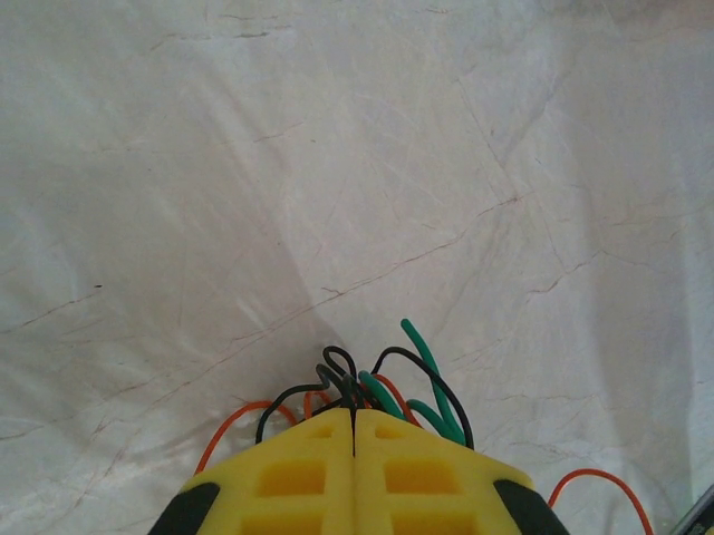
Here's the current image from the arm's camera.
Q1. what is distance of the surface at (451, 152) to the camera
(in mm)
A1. 165 mm

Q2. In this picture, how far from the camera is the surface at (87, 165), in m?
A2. 0.101 m

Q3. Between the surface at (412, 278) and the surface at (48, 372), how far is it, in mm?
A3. 113 mm

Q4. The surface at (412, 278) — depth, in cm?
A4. 16.1 cm

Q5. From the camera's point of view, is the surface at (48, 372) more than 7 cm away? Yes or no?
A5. Yes

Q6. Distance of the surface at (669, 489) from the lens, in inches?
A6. 13.3 in

